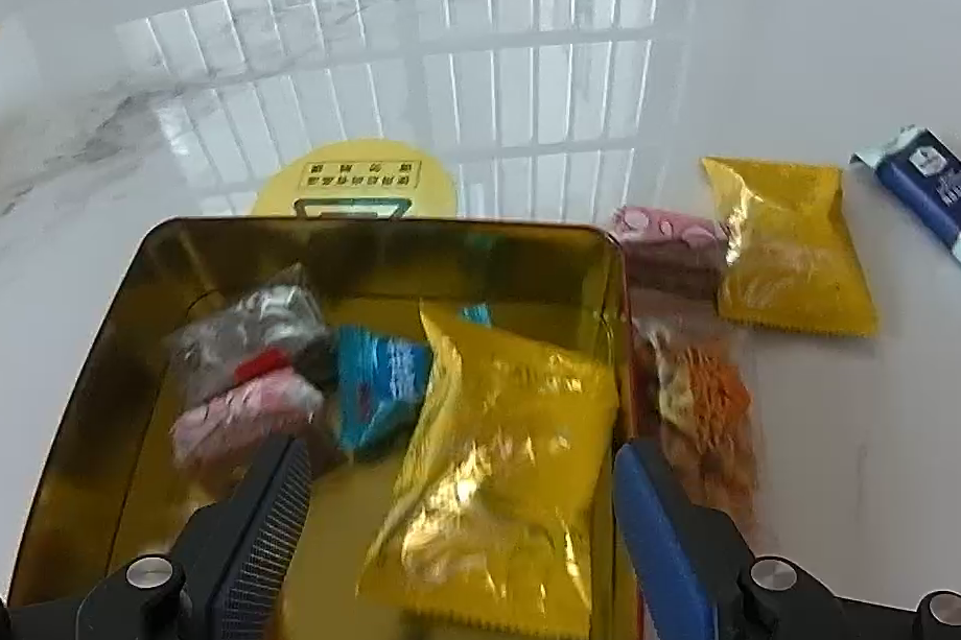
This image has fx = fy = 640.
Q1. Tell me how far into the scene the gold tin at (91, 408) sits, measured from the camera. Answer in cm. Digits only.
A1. 18.9

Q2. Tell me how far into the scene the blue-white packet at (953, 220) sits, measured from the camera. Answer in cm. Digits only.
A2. 24.4

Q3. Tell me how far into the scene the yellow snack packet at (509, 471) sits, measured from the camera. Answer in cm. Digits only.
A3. 18.0

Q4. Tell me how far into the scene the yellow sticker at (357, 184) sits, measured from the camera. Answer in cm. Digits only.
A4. 30.1

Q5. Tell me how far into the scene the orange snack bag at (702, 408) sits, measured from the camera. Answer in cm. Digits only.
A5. 19.8

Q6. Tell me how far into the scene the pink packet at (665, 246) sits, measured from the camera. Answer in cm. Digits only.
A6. 22.8

